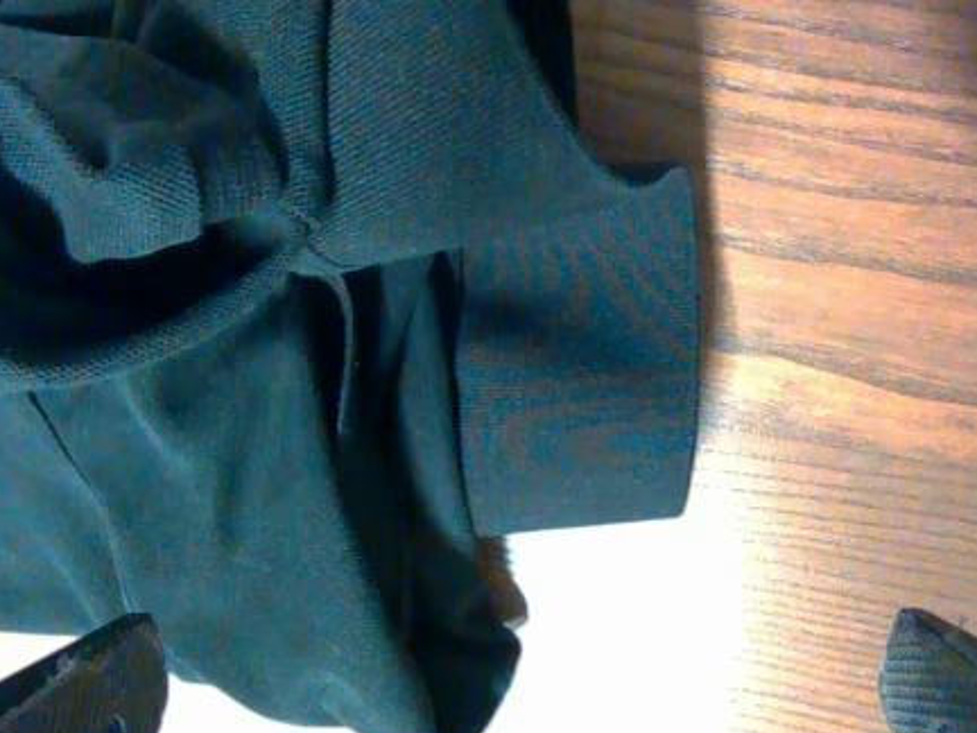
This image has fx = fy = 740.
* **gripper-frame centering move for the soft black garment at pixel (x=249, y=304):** left by 0.048m; up by 0.033m
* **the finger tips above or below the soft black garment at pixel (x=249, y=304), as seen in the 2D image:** below
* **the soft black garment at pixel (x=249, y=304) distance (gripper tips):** 0.080m
